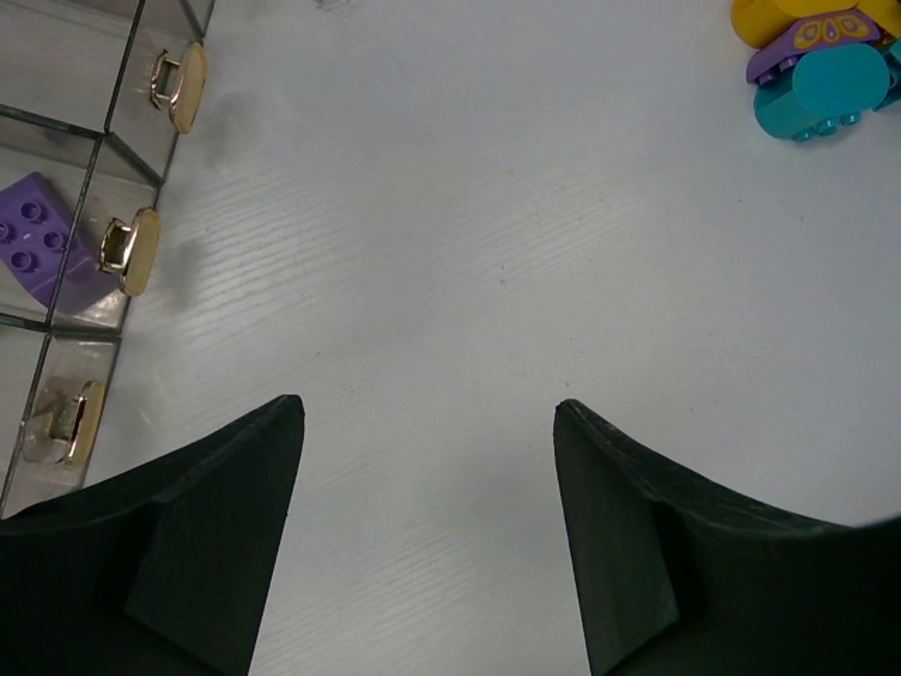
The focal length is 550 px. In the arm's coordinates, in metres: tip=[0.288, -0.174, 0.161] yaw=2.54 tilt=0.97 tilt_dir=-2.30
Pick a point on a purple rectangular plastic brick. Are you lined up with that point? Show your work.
Purple rectangular plastic brick: at (35, 217)
Spot straight below the gripper: (385, 400)
Error right in the picture ≈ -0.157 m
Error up in the picture ≈ 0.080 m
Picture right, in the arm's axes = (cos(yaw), sin(yaw)) = (cos(2.54), sin(2.54)) = (-0.824, 0.566)
Picture up, in the arm's axes = (-sin(yaw), cos(yaw)) = (-0.566, -0.824)
Move = error right · picture right + error up · picture up = -0.157 · (-0.824, 0.566) + 0.080 · (-0.566, -0.824) = (0.084, -0.155) m
New position = tip + move = (0.288, -0.174) + (0.084, -0.155) = (0.372, -0.329) m
Length of the move = √(0.084² + (-0.155)²) = 0.176 m
Lined up (within 0.02 m)? 0.176 ≥ 0.02, so no
